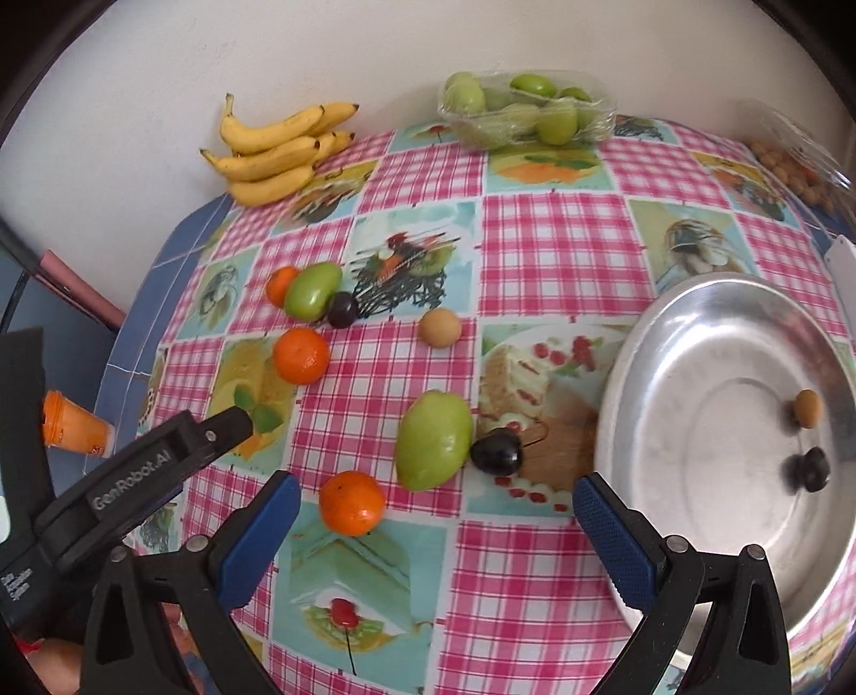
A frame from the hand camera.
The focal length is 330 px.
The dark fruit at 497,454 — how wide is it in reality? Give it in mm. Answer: 26
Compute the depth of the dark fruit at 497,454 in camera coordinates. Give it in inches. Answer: 6.1
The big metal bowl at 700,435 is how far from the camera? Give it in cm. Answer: 14.4
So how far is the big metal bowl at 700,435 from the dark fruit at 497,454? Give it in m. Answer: 0.125
